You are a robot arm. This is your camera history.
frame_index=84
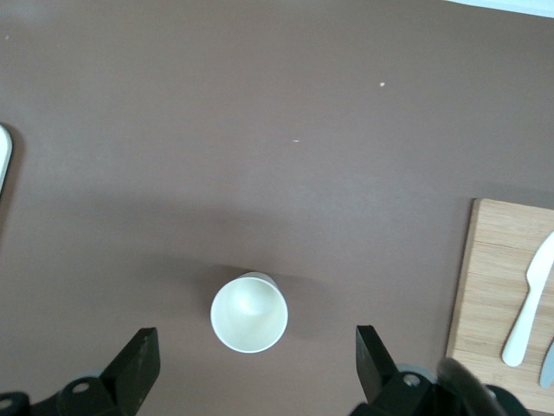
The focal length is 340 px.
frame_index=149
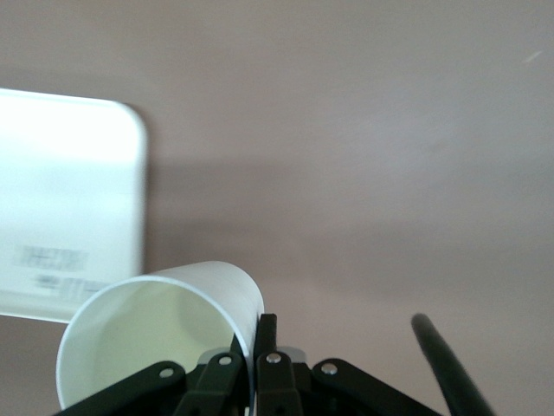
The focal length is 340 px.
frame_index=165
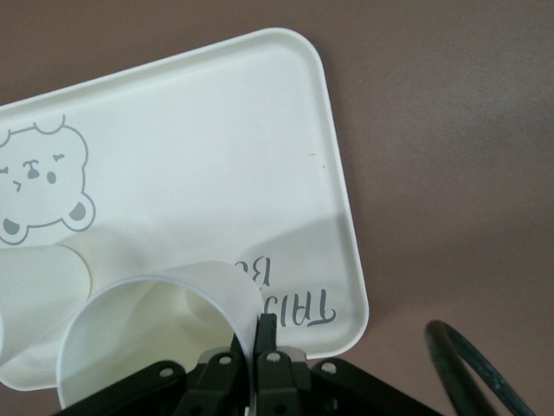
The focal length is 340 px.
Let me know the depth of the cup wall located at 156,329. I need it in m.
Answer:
0.183
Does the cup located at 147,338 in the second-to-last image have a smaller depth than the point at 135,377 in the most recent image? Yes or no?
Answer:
No
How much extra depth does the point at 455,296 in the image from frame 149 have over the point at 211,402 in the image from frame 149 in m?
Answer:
0.234
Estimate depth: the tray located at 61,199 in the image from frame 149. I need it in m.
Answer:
0.323
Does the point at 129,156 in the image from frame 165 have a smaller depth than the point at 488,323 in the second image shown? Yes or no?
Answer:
Yes
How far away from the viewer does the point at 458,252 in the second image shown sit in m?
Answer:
0.315
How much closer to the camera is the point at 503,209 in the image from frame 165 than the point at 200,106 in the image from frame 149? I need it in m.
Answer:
0.092
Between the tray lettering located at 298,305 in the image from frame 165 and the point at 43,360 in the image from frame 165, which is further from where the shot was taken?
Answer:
point at 43,360 in the image from frame 165
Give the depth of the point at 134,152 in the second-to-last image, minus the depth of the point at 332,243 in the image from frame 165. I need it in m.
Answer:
0.082
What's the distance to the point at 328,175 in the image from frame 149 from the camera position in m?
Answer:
0.311
